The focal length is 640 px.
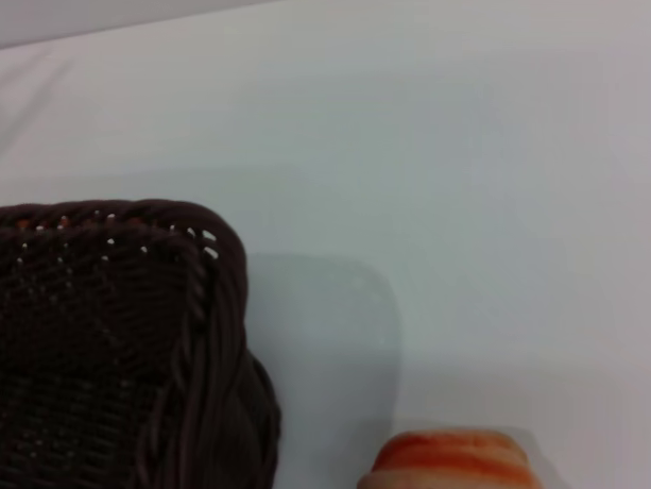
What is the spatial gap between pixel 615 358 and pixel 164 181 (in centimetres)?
26.1

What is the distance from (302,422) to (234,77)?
0.787 feet

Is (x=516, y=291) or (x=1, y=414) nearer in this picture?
(x=516, y=291)

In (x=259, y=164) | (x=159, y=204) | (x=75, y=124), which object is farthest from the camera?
(x=75, y=124)

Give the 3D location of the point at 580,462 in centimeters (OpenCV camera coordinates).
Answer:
(8.4, 7.2, 21.4)

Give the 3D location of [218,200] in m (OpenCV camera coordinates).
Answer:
(-0.059, -0.024, 0.354)

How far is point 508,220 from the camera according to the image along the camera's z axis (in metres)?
0.277

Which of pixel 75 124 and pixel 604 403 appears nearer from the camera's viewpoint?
pixel 604 403

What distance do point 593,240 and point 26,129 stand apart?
0.397m

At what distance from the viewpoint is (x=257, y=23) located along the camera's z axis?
0.435m

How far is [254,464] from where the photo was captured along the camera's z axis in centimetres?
23.0

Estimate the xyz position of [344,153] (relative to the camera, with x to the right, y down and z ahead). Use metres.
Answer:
(0.010, -0.048, 0.337)

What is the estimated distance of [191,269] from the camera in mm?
188

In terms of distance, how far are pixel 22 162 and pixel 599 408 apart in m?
0.396

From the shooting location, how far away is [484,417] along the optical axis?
234 millimetres

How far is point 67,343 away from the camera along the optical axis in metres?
0.287

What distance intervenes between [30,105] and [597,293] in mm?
424

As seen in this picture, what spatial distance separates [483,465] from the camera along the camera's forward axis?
7.39 inches

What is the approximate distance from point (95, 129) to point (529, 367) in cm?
32.9

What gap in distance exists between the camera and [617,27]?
31.5 centimetres

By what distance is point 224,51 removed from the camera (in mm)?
432

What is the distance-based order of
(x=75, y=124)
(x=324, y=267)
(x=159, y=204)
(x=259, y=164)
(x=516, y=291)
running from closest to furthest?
(x=159, y=204) < (x=516, y=291) < (x=324, y=267) < (x=259, y=164) < (x=75, y=124)

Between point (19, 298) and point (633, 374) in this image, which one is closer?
point (633, 374)
